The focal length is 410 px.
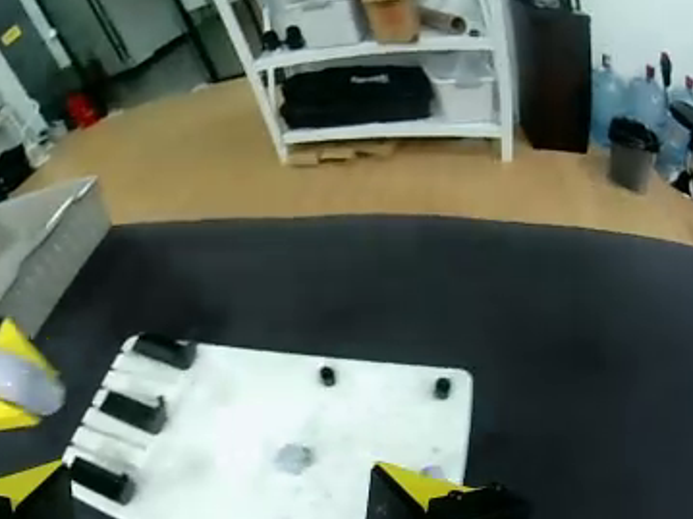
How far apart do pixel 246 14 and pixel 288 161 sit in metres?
1.819

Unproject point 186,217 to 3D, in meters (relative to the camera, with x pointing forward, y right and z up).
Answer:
(1.937, -0.788, 0.229)

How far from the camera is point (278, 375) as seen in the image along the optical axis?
289 millimetres

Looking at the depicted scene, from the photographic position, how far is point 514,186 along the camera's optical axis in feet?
5.588

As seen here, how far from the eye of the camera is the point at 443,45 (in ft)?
5.024

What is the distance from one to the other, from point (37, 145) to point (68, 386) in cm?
466.5

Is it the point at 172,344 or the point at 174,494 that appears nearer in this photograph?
the point at 174,494

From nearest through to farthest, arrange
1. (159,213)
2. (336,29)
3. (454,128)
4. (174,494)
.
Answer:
1. (174,494)
2. (336,29)
3. (454,128)
4. (159,213)

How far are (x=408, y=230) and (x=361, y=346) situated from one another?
0.138 meters

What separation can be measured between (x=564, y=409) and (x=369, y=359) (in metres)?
0.151

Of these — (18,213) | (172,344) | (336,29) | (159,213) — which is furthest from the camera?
(159,213)

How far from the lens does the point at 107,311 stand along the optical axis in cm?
38.2

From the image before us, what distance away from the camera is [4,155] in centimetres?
313.5

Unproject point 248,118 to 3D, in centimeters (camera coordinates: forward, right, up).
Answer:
(270.1, -63.3, 100.4)

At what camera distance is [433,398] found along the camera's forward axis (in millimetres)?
259

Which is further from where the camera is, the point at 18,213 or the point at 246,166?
the point at 246,166

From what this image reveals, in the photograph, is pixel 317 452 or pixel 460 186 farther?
pixel 460 186

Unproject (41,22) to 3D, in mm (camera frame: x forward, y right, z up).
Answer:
(2855, -2833, 2710)

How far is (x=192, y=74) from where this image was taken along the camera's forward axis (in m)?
3.595

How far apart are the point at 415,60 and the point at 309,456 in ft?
6.807

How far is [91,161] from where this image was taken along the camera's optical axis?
117.22 inches

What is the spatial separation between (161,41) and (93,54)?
0.795 metres

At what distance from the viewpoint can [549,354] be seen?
0.903 ft
